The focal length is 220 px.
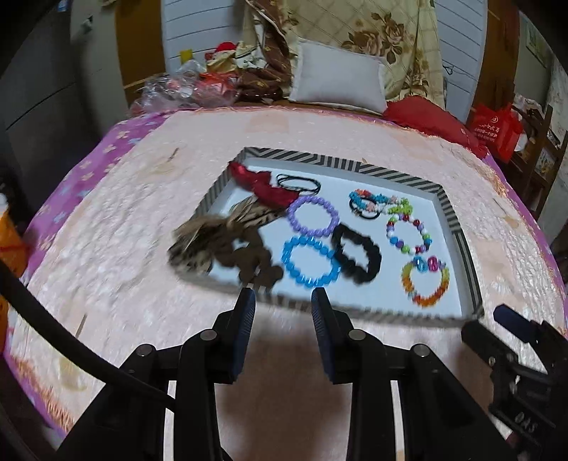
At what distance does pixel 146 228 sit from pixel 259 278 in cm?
18.7

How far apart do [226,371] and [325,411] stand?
13.4cm

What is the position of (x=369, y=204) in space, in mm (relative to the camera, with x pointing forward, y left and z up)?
(293, -121, 49)

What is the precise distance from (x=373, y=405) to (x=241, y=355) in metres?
0.05

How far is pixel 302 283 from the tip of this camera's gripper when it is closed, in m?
0.09

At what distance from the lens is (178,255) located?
189 millimetres

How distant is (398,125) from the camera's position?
581 millimetres

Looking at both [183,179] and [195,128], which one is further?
[195,128]

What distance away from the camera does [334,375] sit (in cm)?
6.2

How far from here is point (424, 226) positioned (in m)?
0.27

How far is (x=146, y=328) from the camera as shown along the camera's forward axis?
0.17 metres

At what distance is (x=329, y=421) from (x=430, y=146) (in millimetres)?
628

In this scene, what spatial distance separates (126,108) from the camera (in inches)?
36.90

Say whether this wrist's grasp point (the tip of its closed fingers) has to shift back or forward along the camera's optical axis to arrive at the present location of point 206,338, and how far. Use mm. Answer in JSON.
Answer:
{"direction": "back", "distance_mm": 56}

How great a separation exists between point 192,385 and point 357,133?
1.809 feet

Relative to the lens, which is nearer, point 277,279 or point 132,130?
point 277,279

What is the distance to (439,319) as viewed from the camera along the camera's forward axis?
15.5 centimetres

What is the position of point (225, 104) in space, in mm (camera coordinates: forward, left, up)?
(664, 214, 487)

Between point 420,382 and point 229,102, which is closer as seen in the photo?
point 420,382

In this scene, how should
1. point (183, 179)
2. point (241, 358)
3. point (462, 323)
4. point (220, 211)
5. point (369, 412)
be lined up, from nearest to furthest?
point (369, 412), point (241, 358), point (462, 323), point (220, 211), point (183, 179)

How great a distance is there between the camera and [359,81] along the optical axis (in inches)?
27.35

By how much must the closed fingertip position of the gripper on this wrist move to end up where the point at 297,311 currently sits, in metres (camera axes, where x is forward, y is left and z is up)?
(0.066, -0.013, -0.034)

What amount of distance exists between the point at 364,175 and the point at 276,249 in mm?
187

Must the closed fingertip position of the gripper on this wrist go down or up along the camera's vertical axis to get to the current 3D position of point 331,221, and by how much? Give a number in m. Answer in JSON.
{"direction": "up", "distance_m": 0.056}

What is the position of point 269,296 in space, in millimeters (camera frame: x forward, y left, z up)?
(178, 13, -49)

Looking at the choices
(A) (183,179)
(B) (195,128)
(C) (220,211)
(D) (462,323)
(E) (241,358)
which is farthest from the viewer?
(B) (195,128)

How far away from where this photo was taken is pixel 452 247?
235mm
